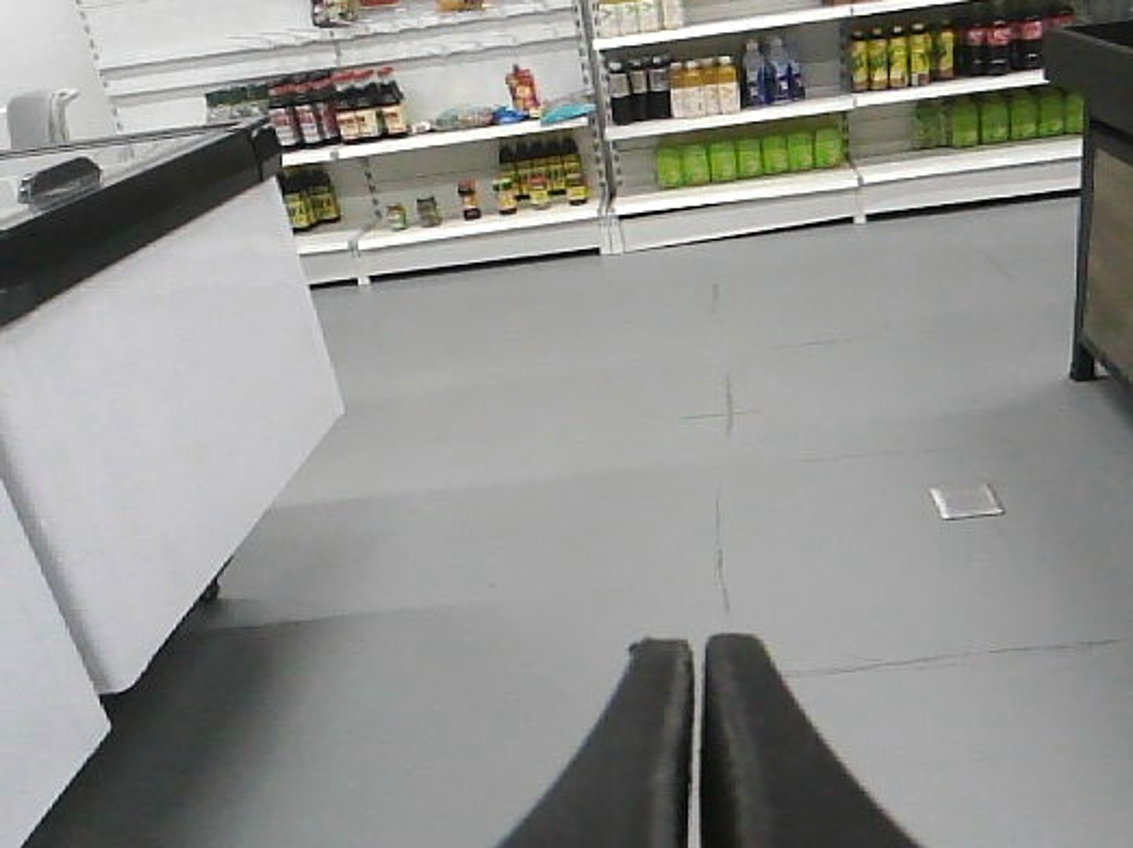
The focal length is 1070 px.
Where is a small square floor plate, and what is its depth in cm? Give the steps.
Location: (958, 504)
Edges: (934, 504), (997, 500)
Apparent size = √((997 − 934)² + (504 − 500)²) = 63 px
Physical size ≈ 11.5 cm
Distance = focal length × physical size / apparent size = 1070 × 11.5 / 63 = 195.3 cm
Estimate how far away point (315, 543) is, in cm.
219.6
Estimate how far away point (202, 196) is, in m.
1.501
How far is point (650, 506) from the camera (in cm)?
216.6
